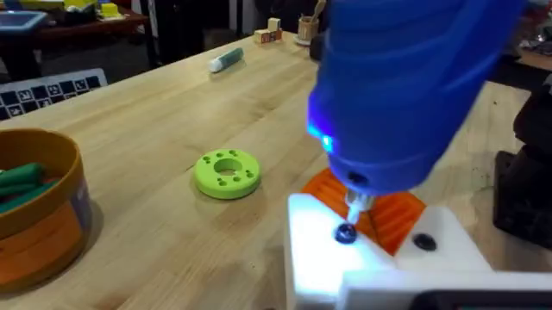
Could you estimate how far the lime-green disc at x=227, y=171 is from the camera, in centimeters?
Approximately 43.7 cm.

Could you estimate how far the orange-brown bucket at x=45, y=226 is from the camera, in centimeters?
Approximately 26.2 cm.

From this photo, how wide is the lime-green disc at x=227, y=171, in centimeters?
Approximately 8.5 cm.

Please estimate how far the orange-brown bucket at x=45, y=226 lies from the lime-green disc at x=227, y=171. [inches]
Approximately 8.6 in.

